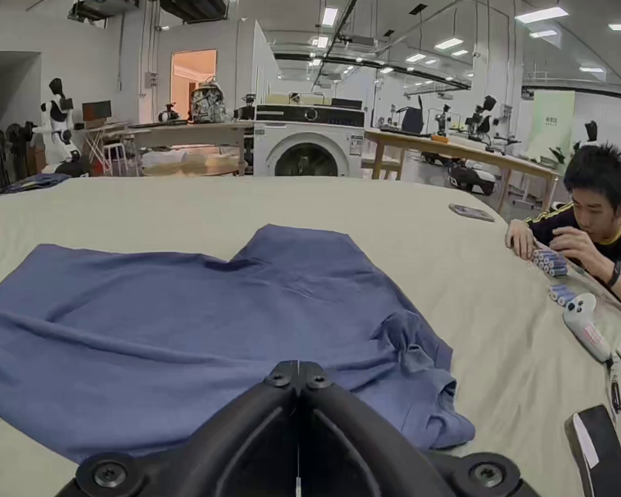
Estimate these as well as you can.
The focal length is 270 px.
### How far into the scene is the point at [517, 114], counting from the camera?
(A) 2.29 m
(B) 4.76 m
B

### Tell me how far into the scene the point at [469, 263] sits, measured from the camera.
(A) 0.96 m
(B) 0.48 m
B

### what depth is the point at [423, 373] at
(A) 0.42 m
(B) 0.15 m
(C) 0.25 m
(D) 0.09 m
C

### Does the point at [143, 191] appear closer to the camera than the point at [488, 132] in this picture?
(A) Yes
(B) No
A

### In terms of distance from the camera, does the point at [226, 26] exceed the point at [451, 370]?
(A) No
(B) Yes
B

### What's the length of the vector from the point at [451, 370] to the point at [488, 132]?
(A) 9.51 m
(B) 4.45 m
B

